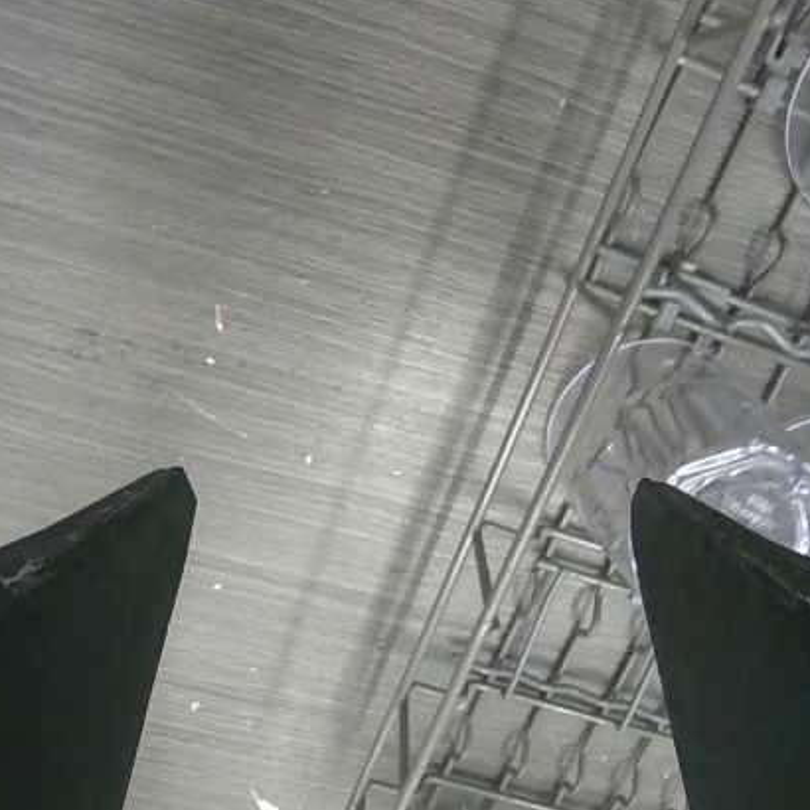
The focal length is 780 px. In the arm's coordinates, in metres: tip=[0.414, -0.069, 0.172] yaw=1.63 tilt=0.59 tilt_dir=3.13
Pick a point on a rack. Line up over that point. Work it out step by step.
Rack: pixel (528, 755)
Where the gripper would land: (395, 326)
Error right in the image ≈ 0.064 m
Error up in the image ≈ -0.211 m
Image right, in the arm's axes = (cos(yaw), sin(yaw)) = (cos(1.63), sin(1.63)) = (-0.059, 0.998)
Image up, in the arm's axes = (-sin(yaw), cos(yaw)) = (-0.998, -0.059)
Move = error right × image right + error up × image up = 0.064 × (-0.059, 0.998) + (-0.211) × (-0.998, -0.059) = (0.207, 0.076) m
Goal = tip + move = (0.414, -0.069) + (0.207, 0.076) = (0.621, 0.007) m
Distance to move = √(0.207² + 0.076²) = 0.221 m
Lined up before the move (within 0.02 m)? 0.221 ≥ 0.02, so no
